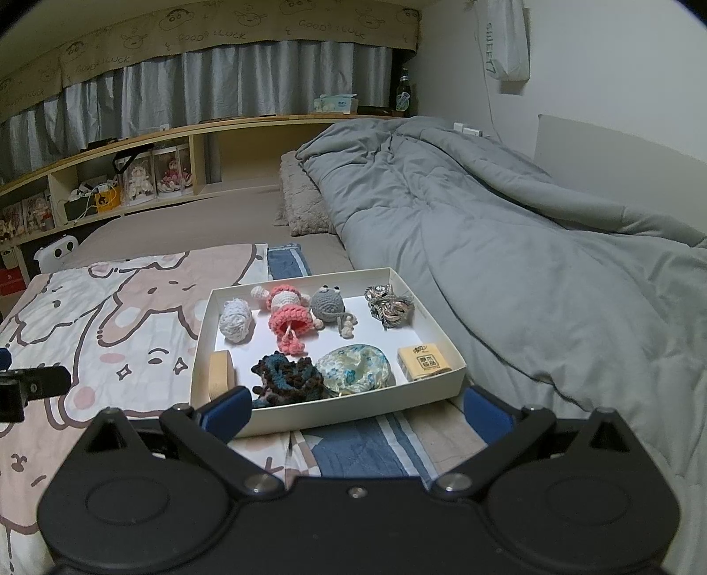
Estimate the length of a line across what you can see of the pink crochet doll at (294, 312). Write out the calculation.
True size ≈ 6.5 cm
Edges: (268, 325), (309, 305)
Size in the image = sqrt((309 - 268)^2 + (325 - 305)^2) = 46 px
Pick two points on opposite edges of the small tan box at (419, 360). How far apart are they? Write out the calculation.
True size ≈ 5.7 cm
Edges: (400, 366), (442, 354)
Size in the image = sqrt((442 - 400)^2 + (366 - 354)^2) = 44 px
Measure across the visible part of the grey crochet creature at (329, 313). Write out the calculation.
True size ≈ 8.2 cm
Edges: (317, 291), (343, 337)
Size in the image = sqrt((343 - 317)^2 + (337 - 291)^2) = 53 px
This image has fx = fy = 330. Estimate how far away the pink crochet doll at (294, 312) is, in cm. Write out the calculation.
Distance from the camera = focal length * true size / size in the image = 330 * 6.5 / 46 = 46.6 cm
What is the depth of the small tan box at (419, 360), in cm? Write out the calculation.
Distance from the camera = focal length * true size / size in the image = 330 * 5.7 / 44 = 42.8 cm
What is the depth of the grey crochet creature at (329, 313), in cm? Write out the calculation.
Distance from the camera = focal length * true size / size in the image = 330 * 8.2 / 53 = 51.1 cm
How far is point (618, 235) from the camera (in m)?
0.481
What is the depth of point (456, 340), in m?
0.421
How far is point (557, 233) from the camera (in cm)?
49.0
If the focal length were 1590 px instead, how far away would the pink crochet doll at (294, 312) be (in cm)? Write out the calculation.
Distance from the camera = focal length * true size / size in the image = 1590 * 6.5 / 46 = 224.7 cm
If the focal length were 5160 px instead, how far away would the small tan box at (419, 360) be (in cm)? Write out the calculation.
Distance from the camera = focal length * true size / size in the image = 5160 * 5.7 / 44 = 668.5 cm
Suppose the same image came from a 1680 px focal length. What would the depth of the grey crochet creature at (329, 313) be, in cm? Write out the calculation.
Distance from the camera = focal length * true size / size in the image = 1680 * 8.2 / 53 = 259.9 cm
